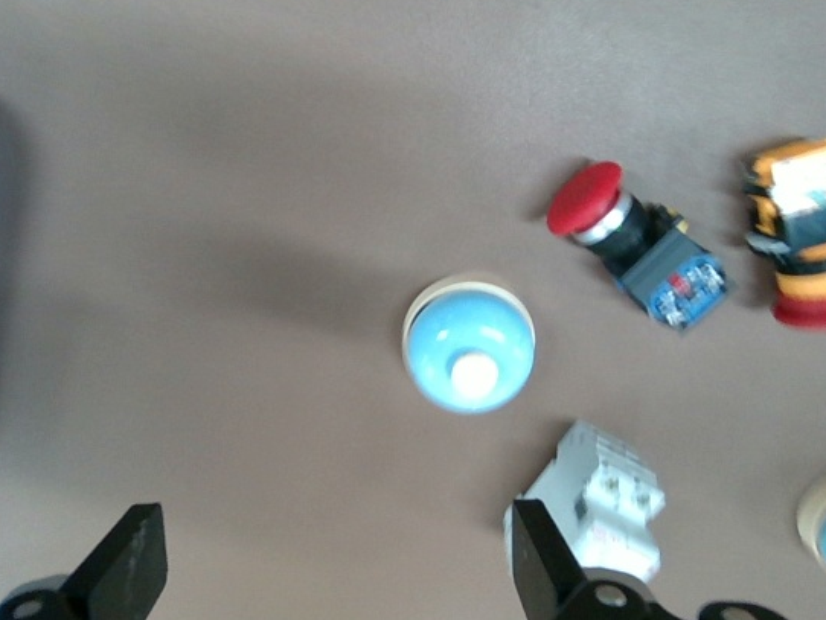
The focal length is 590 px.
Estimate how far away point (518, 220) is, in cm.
27.5
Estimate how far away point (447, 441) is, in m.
0.318
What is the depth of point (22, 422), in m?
0.336
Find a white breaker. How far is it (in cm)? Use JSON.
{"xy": [596, 514], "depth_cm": 26.4}
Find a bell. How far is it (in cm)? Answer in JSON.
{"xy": [468, 343], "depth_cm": 25.7}
